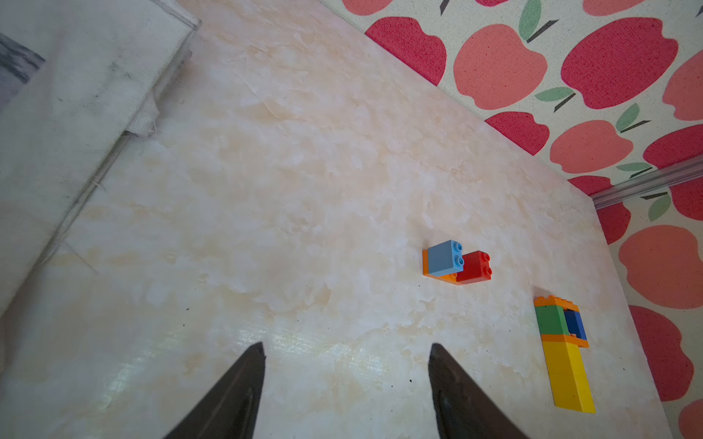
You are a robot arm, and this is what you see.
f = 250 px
I want to know how far pixel column 475, row 368 is from the camera. Report lengths in mm. Leave out the unit.
300
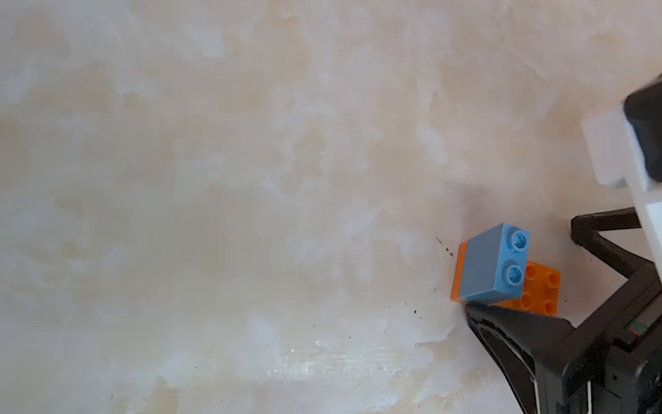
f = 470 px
I want to know how far pixel column 474, row 353 is from the camera. Report lengths in mm. Leave out the unit.
248
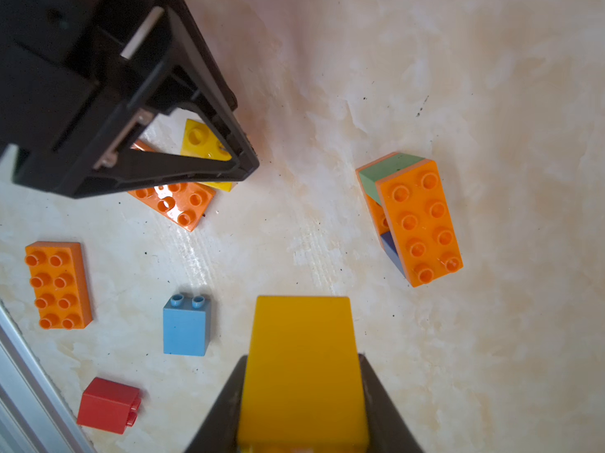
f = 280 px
I want to know how far pixel column 355, row 163 is from the camera. Report lengths in mm. Leave out the unit.
205
